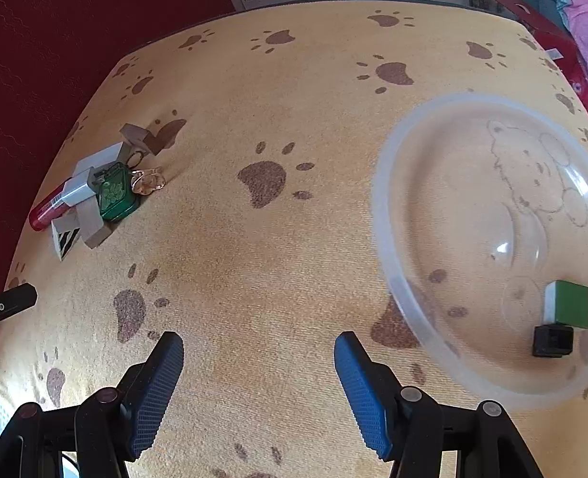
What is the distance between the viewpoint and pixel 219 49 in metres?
0.346

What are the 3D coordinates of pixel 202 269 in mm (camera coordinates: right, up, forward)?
(-68, -22, 212)

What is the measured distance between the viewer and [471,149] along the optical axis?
0.671 ft

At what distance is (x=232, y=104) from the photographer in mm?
281

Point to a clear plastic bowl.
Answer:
[379, 219]

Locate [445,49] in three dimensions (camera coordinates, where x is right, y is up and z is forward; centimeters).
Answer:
(18.5, 22.5, 26.2)

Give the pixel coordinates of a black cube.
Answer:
(552, 340)

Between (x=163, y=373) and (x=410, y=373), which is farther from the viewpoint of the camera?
(x=410, y=373)

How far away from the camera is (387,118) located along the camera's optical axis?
0.232 meters

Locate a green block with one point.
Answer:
(570, 305)

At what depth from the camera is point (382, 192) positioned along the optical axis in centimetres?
17.0

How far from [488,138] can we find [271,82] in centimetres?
21.9

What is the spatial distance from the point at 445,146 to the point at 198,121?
23.9cm

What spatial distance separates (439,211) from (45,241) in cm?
43.0

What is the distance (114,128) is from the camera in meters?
0.332

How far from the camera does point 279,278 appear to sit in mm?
197

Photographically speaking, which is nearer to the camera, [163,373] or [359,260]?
[163,373]

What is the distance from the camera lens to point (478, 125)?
0.685 feet

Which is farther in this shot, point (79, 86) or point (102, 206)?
point (79, 86)

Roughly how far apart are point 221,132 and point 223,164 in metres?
0.042
